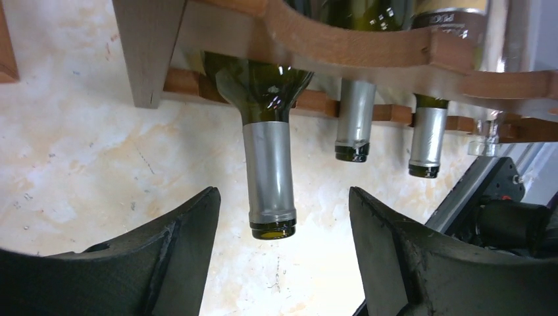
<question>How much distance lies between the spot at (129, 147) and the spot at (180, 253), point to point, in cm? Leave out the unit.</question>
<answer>13.5</answer>
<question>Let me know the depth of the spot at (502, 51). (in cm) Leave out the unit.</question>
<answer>32.7</answer>
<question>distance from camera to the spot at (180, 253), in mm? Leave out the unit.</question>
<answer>93</answer>
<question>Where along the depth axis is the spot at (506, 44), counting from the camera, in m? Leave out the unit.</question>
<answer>0.328</answer>
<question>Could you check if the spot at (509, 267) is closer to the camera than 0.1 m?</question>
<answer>Yes.</answer>
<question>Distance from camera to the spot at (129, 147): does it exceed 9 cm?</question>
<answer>Yes.</answer>
